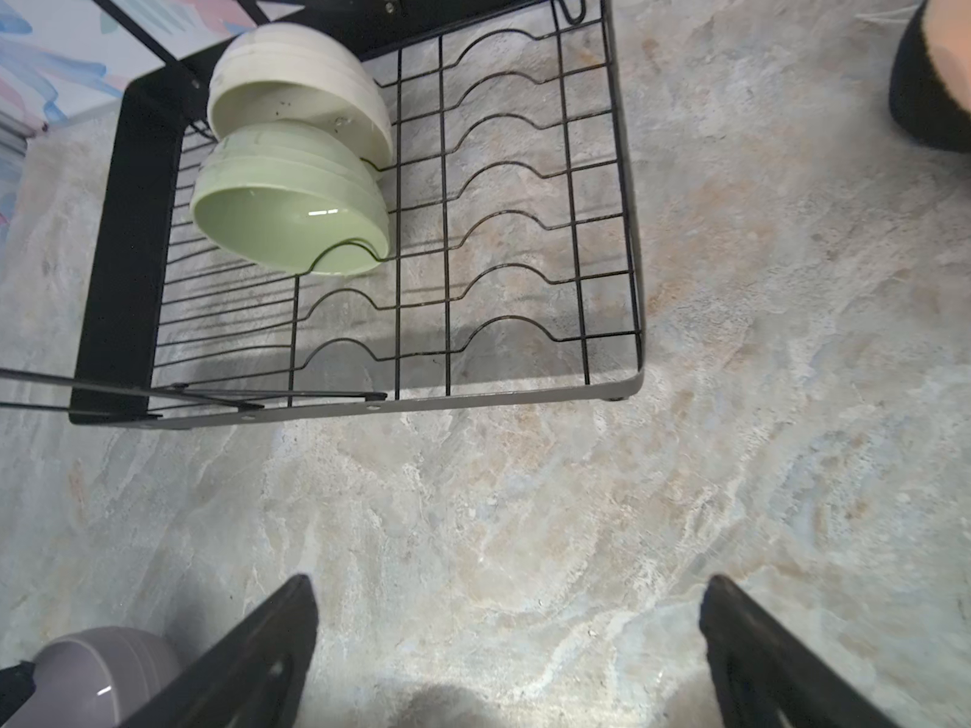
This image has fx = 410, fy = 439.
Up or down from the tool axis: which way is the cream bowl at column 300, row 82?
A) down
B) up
B
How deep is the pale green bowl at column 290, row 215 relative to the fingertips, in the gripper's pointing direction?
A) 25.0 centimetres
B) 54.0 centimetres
A
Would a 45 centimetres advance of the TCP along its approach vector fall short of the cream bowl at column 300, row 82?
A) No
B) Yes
A
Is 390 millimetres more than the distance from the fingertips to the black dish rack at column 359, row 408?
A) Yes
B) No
A
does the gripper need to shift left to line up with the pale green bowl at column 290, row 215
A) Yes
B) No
A
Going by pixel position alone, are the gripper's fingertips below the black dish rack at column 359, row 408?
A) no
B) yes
B
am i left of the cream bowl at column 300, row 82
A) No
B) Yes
A
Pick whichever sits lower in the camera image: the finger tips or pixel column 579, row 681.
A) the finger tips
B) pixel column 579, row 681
B
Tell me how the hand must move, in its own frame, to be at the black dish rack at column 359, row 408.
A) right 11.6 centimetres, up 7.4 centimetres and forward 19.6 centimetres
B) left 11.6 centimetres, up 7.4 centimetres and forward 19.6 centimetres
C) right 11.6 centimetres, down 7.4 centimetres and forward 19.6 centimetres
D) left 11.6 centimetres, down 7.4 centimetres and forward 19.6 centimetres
D
